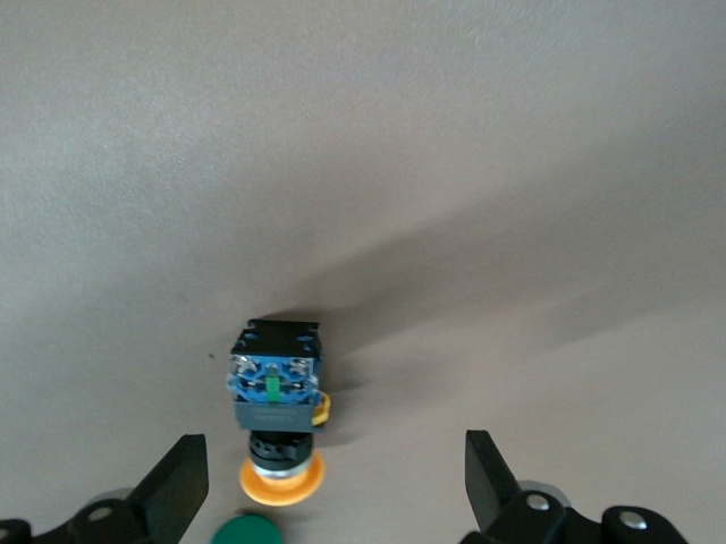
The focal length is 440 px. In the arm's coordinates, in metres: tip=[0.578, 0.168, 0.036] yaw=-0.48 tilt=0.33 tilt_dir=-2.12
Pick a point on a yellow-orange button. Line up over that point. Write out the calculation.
Yellow-orange button: pixel (277, 408)
Where the gripper would land: (346, 367)
Offset right in the picture ≈ -0.028 m
Offset up in the picture ≈ -0.001 m
Picture right, in the arm's axes = (cos(yaw), sin(yaw)) = (cos(-0.48), sin(-0.48)) = (0.887, -0.462)
Picture up, in the arm's axes = (-sin(yaw), cos(yaw)) = (0.462, 0.887)
Move = offset right × picture right + offset up × picture up = -0.028 × (0.887, -0.462) + (-0.001) × (0.462, 0.887) = (-0.025, 0.012) m
Goal = tip + move = (0.578, 0.168) + (-0.025, 0.012) = (0.553, 0.180) m
Length of the move = √((-0.025)² + 0.012²) = 0.028 m
Lined up already (within 0.02 m)? 0.028 ≥ 0.02, so no
